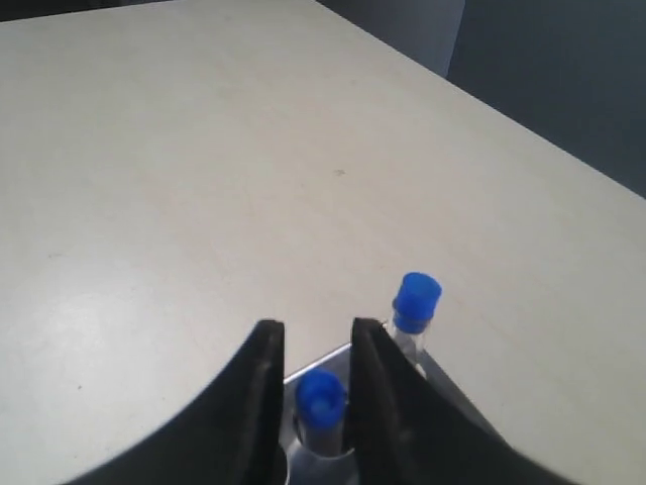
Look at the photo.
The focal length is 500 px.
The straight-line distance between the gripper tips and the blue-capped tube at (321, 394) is one centimetre.
